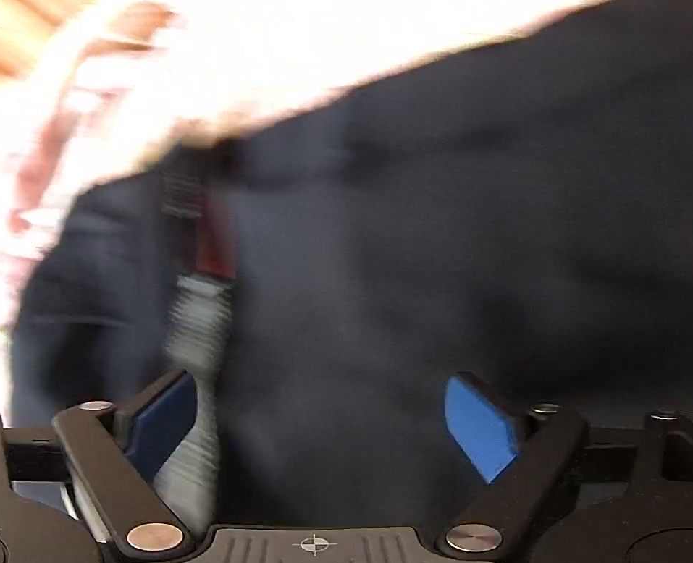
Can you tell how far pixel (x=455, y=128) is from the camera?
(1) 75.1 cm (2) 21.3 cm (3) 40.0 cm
(2) 21.3 cm
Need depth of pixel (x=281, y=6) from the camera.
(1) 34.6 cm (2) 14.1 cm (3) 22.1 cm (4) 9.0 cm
(1) 34.6 cm
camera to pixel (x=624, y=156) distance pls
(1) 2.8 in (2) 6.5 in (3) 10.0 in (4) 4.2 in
(2) 6.5 in
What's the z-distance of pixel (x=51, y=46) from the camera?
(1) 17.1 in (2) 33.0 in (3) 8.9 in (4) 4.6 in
(1) 17.1 in
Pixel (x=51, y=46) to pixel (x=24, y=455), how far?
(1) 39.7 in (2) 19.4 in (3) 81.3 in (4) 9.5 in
(2) 19.4 in
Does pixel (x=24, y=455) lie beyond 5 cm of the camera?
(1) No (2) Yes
(2) Yes
